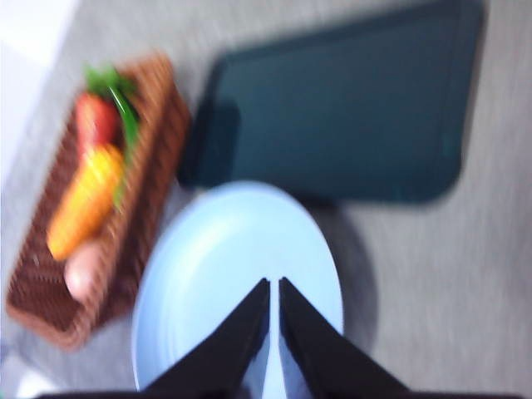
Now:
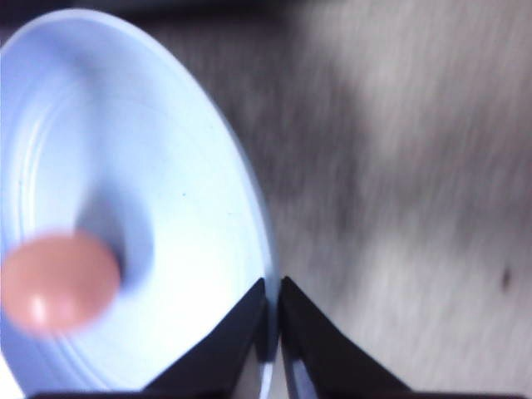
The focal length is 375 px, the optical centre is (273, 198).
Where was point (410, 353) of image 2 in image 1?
out of view
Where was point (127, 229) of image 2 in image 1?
hidden
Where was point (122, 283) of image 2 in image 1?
hidden
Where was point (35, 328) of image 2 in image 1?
hidden
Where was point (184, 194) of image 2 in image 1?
hidden
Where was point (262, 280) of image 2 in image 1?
on the gripper
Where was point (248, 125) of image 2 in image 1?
[344, 254]
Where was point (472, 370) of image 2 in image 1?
out of view
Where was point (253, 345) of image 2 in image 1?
on the gripper
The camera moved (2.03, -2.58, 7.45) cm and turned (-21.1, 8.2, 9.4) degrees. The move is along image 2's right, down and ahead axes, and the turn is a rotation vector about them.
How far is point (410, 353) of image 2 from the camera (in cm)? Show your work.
Match in image 1: out of view, so can't triangulate
Depth ≈ 14.5 cm
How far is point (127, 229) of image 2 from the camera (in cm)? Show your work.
Match in image 1: hidden, so can't triangulate
Depth ≈ 16.3 cm
